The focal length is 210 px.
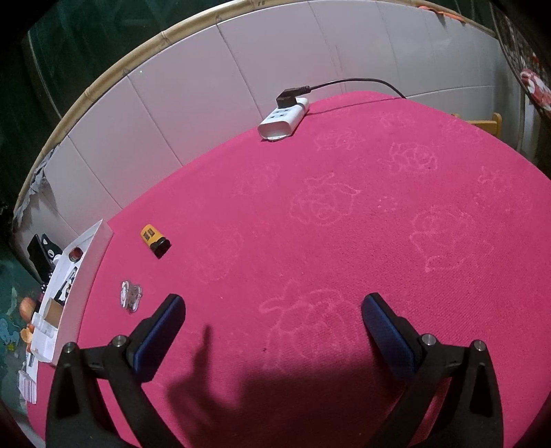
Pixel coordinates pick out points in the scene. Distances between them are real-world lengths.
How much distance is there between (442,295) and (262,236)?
0.15 metres

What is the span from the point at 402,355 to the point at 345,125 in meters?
0.29

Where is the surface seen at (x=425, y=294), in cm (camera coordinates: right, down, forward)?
(9.0, 3.7, 9.8)

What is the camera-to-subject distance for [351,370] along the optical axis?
0.297ft

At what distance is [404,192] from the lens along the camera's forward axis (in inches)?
5.94

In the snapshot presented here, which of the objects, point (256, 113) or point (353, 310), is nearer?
point (353, 310)

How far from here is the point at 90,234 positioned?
13.59 inches

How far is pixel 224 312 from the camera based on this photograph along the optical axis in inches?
5.77

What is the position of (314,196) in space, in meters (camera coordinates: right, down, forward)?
(0.038, -0.033, 0.191)

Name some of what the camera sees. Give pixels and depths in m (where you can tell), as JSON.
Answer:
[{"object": "white power strip", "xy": [284, 119], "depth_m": 0.286}, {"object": "pink tablecloth", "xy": [344, 241], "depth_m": 0.147}, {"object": "white box", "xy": [83, 269]}]

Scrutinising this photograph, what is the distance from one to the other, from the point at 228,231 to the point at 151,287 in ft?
0.35

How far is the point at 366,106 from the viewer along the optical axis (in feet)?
0.94

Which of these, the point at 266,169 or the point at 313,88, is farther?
the point at 313,88

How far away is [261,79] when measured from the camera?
0.34 meters

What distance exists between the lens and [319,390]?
3.51 inches

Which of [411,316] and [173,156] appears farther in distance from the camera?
[173,156]

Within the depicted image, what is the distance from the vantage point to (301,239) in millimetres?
164

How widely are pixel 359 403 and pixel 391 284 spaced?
0.07 meters
